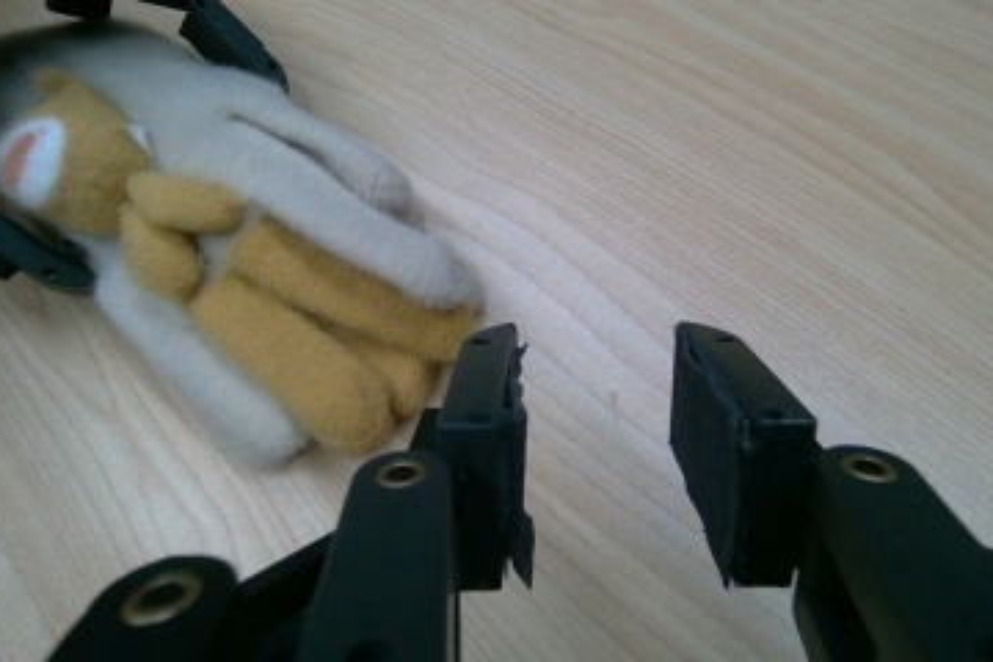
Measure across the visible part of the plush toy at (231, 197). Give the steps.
Real span ≈ 8.2 cm
Edges: (106, 308), (319, 120)
Apparent span = √((319 - 106)² + (308 - 120)²) = 284 px
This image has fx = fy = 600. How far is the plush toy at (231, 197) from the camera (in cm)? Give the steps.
Distance from the camera = focal length · real span / apparent span = 600 · 8.2 / 284 = 17.3 cm
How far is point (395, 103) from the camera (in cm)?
23.1
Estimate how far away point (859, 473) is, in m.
0.069
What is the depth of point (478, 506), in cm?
7.5
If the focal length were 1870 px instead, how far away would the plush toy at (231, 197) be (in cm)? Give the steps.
Distance from the camera = focal length · real span / apparent span = 1870 · 8.2 / 284 = 54.0 cm
